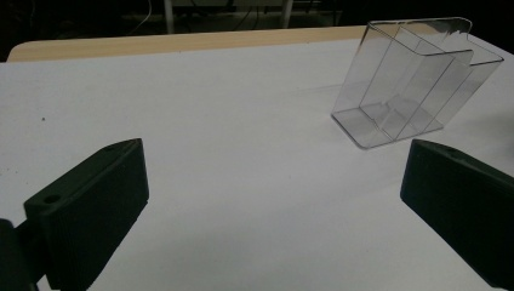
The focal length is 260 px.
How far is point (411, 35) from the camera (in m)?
0.229
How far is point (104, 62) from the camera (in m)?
0.316
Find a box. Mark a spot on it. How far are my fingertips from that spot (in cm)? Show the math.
Where the fingertips would meet: at (280, 150), depth ≈ 11.2 cm
Box: at (411, 83), depth ≈ 20.8 cm
Forward = object depth − fingertip depth = 20.8 − 11.2 = 9.6 cm
Right of the fingertips ≈ 11.3 cm
Down from the fingertips ≈ -5.2 cm
Total distance = √(forward² + right² + down²) = √(9.6² + 11.3² + (-5.2)²) = 15.7 cm
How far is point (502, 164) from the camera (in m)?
0.272
